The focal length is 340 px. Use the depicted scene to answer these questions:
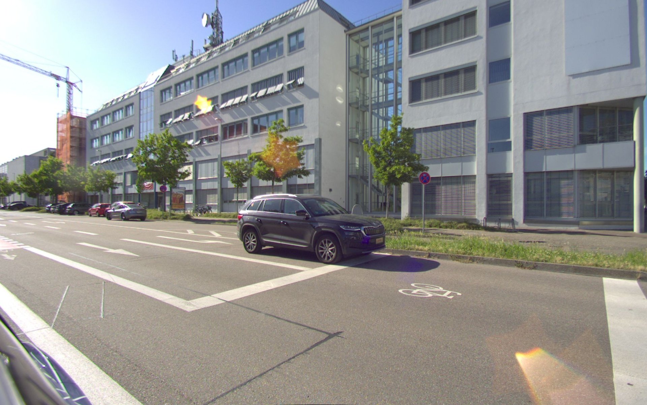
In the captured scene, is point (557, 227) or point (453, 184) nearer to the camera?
point (557, 227)

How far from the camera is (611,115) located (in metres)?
21.6

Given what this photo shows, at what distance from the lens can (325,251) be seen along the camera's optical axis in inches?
312

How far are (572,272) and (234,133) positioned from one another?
38971 mm

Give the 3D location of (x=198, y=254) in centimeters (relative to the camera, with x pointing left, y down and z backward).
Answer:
(342, 147, -964)

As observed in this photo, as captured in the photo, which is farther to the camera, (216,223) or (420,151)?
(216,223)

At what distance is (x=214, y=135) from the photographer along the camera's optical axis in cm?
4052

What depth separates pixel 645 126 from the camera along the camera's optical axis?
1692 centimetres

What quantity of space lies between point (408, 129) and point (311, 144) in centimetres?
1164

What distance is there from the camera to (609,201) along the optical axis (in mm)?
18873

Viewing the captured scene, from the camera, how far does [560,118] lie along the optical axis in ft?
63.4

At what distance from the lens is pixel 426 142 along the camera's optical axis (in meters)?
23.9

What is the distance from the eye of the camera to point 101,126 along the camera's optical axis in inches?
2493

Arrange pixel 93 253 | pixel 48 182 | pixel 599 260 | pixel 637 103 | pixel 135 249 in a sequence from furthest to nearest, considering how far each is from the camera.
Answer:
pixel 48 182 > pixel 637 103 > pixel 135 249 > pixel 93 253 > pixel 599 260

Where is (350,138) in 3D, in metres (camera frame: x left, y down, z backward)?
(-3.28, -6.21, -34.14)

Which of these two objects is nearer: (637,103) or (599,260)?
(599,260)

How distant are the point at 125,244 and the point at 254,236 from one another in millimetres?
5964

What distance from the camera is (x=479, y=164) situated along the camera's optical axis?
21.7 meters

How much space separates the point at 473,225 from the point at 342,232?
43.4 feet

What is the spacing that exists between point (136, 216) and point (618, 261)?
3099cm

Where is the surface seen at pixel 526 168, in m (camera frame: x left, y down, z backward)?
(-12.49, -1.92, -20.14)

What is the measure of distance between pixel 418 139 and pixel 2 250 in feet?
74.7

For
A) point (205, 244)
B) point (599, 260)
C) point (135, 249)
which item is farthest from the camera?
point (205, 244)
